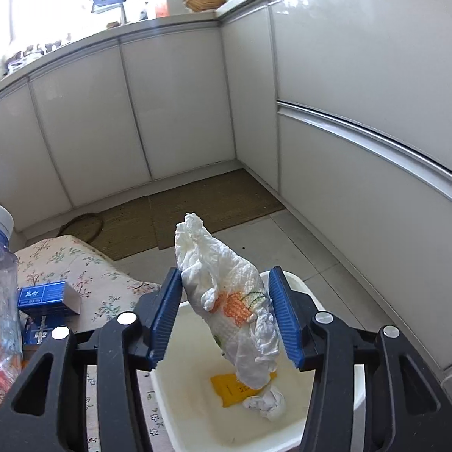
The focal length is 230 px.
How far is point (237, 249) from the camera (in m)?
0.73
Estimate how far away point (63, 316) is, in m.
0.26
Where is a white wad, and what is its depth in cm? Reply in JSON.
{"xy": [268, 407], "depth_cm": 31.8}
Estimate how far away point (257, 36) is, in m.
0.53
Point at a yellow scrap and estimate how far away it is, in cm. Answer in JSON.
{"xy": [230, 388], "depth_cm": 36.1}
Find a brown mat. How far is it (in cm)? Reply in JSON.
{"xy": [211, 200], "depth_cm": 95.9}
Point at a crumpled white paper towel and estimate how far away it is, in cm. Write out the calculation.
Position in the image: (226, 288)
Edge pixels: (200, 316), (260, 278)
Apparent size = sqrt((260 - 200)**2 + (316 - 278)**2) = 71 px
Actual size ~ 3.4 cm
Depth = focal length * actual size / apparent size = 230 * 3.4 / 71 = 11.0 cm
